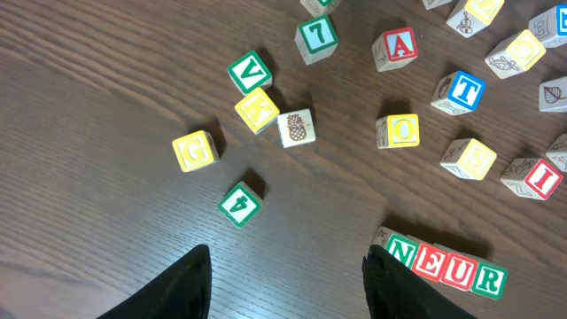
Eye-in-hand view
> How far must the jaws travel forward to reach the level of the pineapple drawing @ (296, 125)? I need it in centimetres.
17.7
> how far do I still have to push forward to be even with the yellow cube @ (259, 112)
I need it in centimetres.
18.1
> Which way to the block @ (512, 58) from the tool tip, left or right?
right
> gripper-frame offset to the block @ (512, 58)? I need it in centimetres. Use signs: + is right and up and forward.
[21.8, 4.0, 21.7]
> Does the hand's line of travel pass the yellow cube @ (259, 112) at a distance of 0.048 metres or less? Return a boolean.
True
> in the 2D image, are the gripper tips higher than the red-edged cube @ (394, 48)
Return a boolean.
False
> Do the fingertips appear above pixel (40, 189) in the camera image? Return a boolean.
False
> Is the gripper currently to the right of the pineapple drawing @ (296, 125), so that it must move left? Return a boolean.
False
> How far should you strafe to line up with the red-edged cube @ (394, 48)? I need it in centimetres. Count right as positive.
10.2
